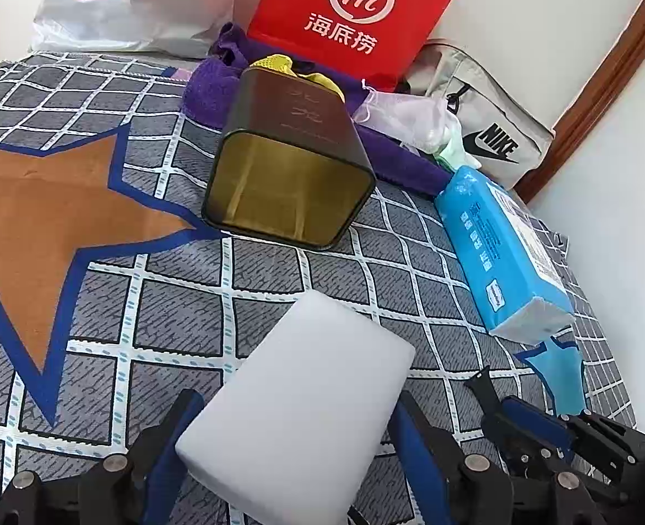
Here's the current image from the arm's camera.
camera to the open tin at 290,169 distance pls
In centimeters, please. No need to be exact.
16 centimeters
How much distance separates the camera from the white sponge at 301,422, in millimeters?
89 millimeters
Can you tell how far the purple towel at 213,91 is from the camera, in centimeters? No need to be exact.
23 centimeters
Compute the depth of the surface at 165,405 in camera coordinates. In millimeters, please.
106 millimeters
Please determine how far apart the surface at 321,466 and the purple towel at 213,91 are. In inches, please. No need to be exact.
10 inches
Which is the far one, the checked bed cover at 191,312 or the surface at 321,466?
The checked bed cover at 191,312
